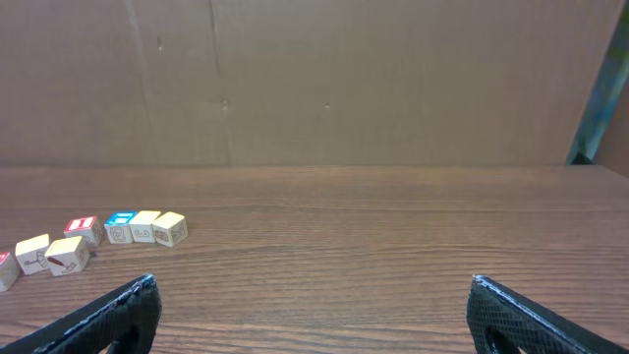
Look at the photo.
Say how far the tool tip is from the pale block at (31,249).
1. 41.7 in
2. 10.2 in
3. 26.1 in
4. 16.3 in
4
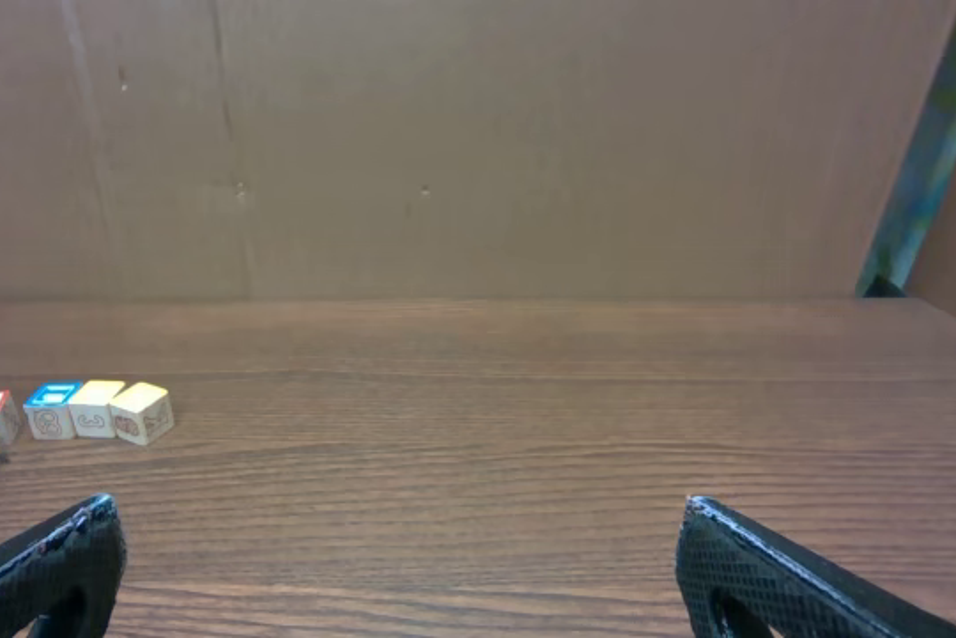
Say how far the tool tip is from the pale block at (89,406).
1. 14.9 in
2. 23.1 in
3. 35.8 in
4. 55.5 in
1
